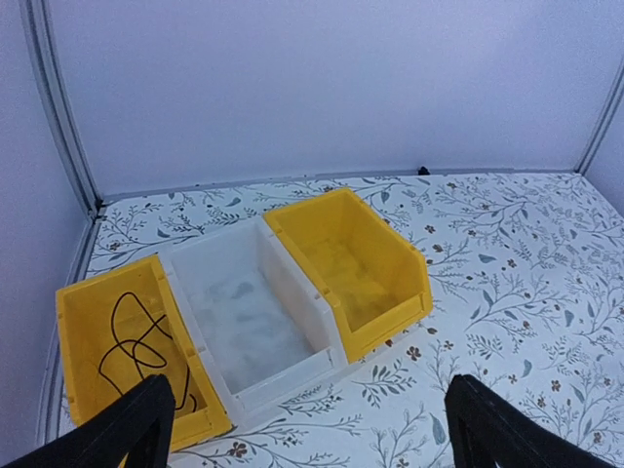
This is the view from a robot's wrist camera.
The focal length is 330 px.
The estimate for the length of the yellow bin near (365, 268) is 0.179 m.
Measured in 3D, the distance from the white bin near (263, 331) to the yellow bin near (365, 268) is 0.153 m.
Between the yellow bin near (365, 268) and the white bin near (263, 331), the object deeper in the scene is the yellow bin.
